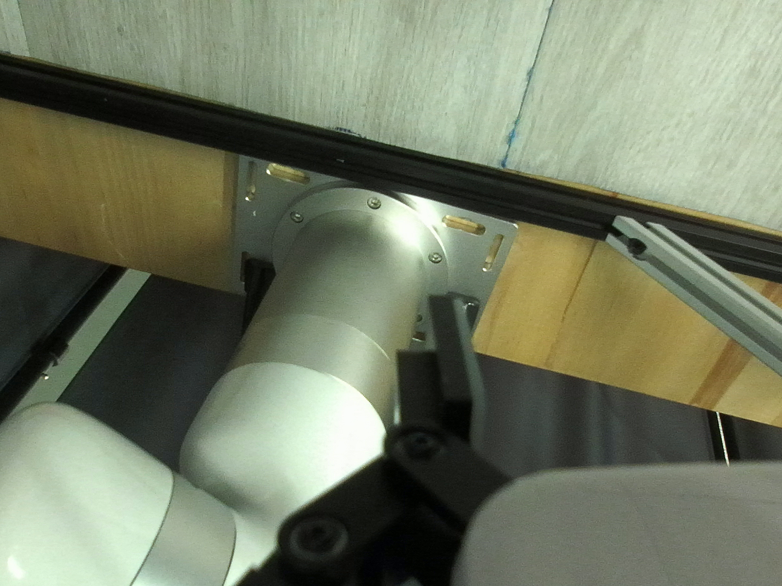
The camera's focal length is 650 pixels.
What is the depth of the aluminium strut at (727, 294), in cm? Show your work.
Real span: about 2.8 cm
Opposite edges: (708, 321), (739, 280)
Span in the image = sqrt((739 - 708)^2 + (321 - 280)^2) = 51 px
Depth = focal length * real span / span in the image = 650 * 2.8 / 51 = 35.7 cm
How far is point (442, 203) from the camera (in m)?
0.419
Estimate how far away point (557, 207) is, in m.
0.391
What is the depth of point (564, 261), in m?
0.428
